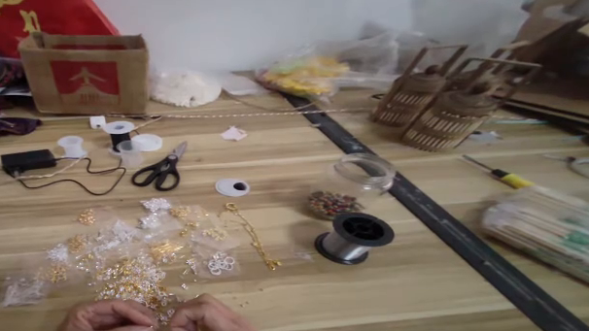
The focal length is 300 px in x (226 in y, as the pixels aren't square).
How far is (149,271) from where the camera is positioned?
1.094 feet

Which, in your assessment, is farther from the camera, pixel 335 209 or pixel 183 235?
pixel 335 209

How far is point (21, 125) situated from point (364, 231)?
72.1 centimetres

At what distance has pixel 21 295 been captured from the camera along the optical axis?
245 mm

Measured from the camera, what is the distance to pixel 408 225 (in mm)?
550

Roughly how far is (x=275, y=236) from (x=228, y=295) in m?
0.142

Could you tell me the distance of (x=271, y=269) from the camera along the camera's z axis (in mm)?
398

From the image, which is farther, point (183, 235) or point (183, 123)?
point (183, 123)

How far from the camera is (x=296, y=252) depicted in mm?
441

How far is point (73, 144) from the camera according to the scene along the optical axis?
19.66 inches

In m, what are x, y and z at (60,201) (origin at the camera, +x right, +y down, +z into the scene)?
(-0.359, 0.065, 0.394)

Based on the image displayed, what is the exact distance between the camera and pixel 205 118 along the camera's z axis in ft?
2.402

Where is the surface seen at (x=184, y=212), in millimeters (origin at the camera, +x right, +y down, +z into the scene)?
(-154, 89, 440)

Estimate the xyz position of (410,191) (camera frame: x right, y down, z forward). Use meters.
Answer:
(0.178, 0.065, 0.629)

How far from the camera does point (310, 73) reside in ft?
3.009

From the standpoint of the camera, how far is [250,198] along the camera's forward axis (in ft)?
1.707

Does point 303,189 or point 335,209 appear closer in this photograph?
point 335,209

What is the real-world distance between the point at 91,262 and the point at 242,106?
2.094ft

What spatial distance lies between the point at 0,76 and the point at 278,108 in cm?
68.9

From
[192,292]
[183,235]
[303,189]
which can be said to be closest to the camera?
[192,292]

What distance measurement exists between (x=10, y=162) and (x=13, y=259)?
24.6cm

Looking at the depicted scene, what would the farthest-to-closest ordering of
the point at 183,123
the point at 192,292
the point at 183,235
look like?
the point at 183,123, the point at 183,235, the point at 192,292

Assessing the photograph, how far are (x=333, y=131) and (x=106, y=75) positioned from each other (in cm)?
51.2
